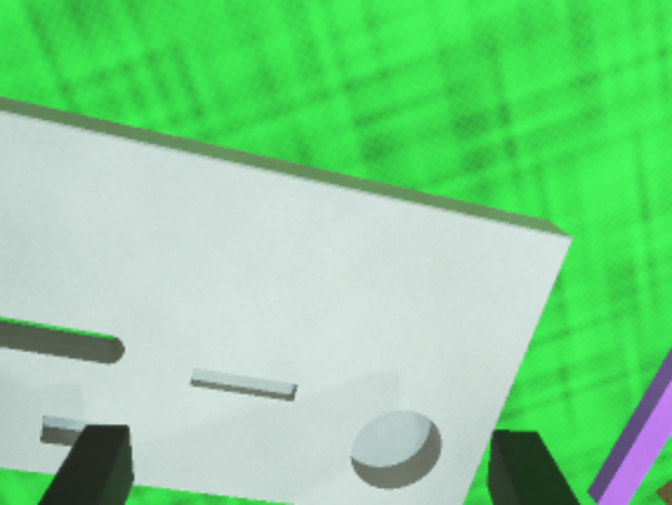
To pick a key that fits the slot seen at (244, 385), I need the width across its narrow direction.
0.4 cm.

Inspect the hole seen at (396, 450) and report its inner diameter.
2.2 cm.

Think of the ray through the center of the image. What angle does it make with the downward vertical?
24°.

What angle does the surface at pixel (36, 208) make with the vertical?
90°.

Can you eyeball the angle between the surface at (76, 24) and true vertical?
90°.

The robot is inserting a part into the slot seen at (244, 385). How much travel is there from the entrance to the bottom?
0.3 cm.

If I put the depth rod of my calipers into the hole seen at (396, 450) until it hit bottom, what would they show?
0.9 cm.

